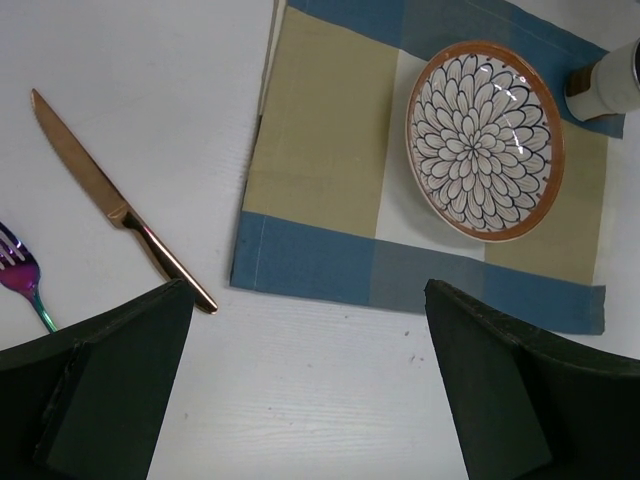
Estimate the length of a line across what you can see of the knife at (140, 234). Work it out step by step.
Physical span ≈ 20.2 cm
Edges: (33, 108), (206, 312)
Apparent span = √((206 - 33)² + (312 - 108)²) = 267 px
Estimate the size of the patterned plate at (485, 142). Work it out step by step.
Physical span ≈ 20.2 cm
Edges: (468, 42), (501, 240)
Apparent span = √((501 - 468)² + (240 - 42)²) = 201 px
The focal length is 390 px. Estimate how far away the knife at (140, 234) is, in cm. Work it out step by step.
Distance from the camera = focal length · physical span / apparent span = 390 · 20.2 / 267 = 29.5 cm
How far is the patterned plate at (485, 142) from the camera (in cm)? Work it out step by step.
Distance from the camera = focal length · physical span / apparent span = 390 · 20.2 / 201 = 39.2 cm
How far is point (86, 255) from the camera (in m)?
0.299
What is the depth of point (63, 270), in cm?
29.4
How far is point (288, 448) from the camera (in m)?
0.353
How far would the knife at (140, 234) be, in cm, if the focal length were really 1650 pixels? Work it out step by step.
Distance from the camera = focal length · physical span / apparent span = 1650 · 20.2 / 267 = 124.8 cm
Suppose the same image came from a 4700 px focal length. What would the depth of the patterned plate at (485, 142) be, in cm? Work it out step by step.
Distance from the camera = focal length · physical span / apparent span = 4700 · 20.2 / 201 = 472.3 cm
